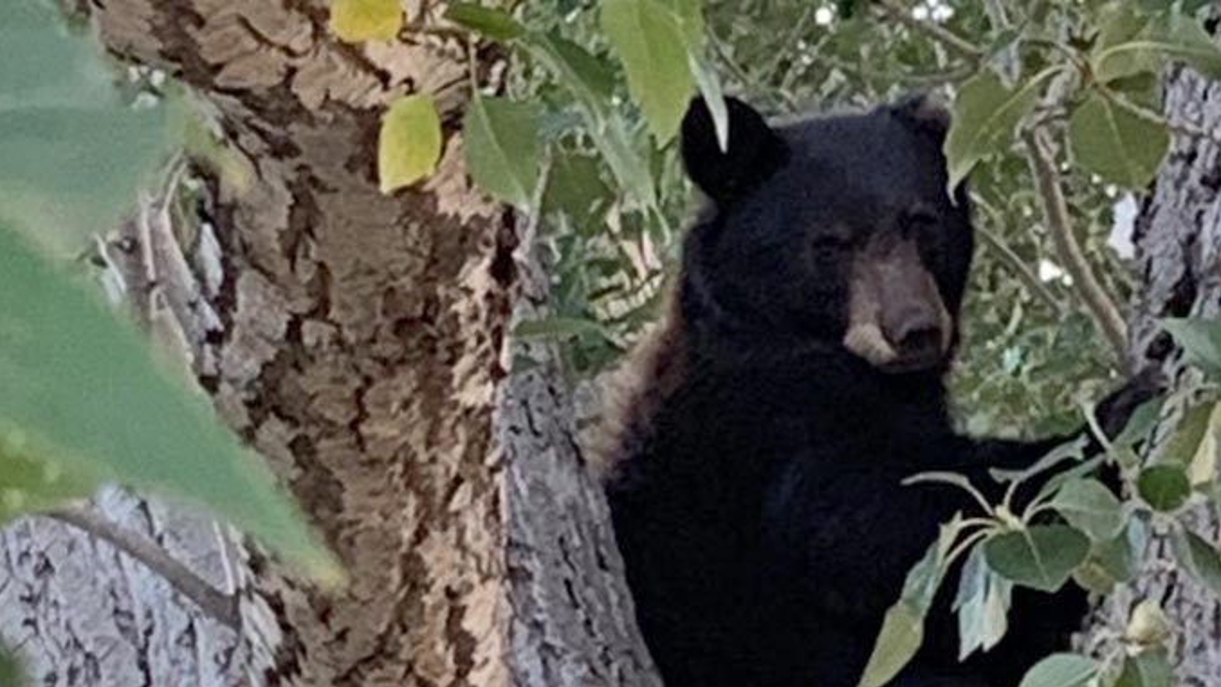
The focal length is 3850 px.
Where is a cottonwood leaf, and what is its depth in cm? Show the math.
Location: (987, 119)
Endpoints: (947, 183), (1046, 69)
Size in the image = √((1046 - 947)² + (183 - 69)²) = 151 px
Physical size ≈ 9.2 cm
Distance from the camera = focal length · physical size / size in the image = 3850 · 9.2 / 151 = 234.6 cm
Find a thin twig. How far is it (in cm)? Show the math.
Location: (1074, 247)
Endpoints: (1027, 132), (1128, 368)
Size in the image = √((1128 - 1027)² + (368 - 132)²) = 257 px
Physical size ≈ 23.0 cm
Distance from the camera = focal length · physical size / size in the image = 3850 · 23.0 / 257 = 344.6 cm
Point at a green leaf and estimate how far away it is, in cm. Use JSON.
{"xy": [908, 615], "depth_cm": 238.7}
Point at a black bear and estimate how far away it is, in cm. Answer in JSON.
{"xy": [832, 532], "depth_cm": 381.4}
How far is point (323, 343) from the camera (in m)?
2.109
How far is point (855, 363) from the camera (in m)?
4.039
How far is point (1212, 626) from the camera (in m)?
2.850
